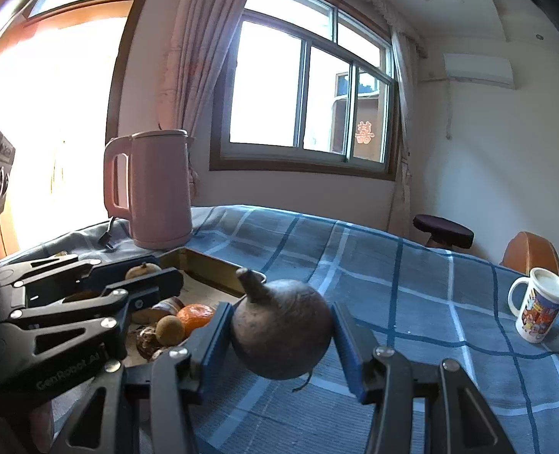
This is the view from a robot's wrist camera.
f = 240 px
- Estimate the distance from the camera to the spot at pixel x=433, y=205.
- Depth: 7.0 feet.
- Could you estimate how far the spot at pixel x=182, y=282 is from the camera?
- About 0.5 feet from the camera.
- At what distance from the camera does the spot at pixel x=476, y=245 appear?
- Roughly 5.7 feet from the viewpoint.
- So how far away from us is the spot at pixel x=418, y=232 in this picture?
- About 7.0 feet from the camera.
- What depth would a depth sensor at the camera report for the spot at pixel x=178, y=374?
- About 0.2 feet.
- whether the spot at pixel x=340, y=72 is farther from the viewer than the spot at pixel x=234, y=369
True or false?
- true
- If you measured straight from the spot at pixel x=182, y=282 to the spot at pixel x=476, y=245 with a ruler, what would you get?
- About 8.5 feet, straight-line.
